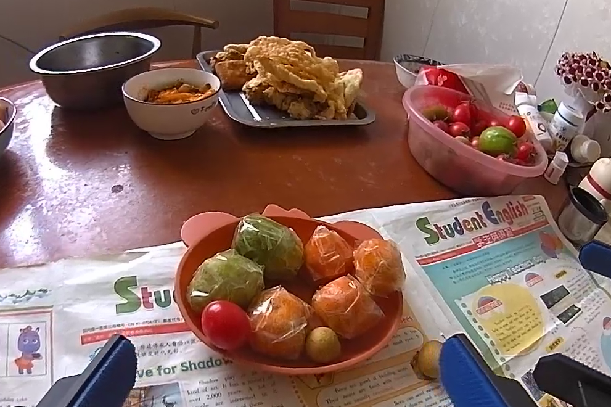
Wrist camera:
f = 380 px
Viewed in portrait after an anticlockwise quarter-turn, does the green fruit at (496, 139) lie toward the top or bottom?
top
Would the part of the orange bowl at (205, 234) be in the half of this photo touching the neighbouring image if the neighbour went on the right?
no
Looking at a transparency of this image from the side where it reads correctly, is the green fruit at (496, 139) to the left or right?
right
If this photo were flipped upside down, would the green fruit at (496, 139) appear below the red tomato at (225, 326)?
yes
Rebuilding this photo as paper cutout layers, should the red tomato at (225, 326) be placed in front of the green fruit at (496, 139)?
yes
